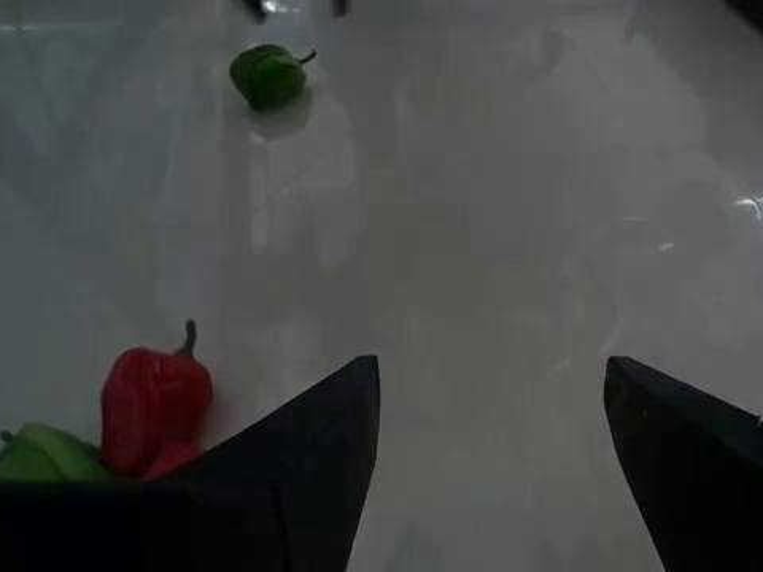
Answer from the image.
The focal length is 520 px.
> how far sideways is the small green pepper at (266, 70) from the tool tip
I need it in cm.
Left by 9.9 cm.
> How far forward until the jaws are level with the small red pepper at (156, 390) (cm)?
3.1 cm.
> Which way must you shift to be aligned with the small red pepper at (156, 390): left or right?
Left.
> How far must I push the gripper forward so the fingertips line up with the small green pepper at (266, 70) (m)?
0.174 m.
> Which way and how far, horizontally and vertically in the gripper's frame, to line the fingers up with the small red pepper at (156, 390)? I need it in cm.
Left by 9.4 cm and down by 2.2 cm.
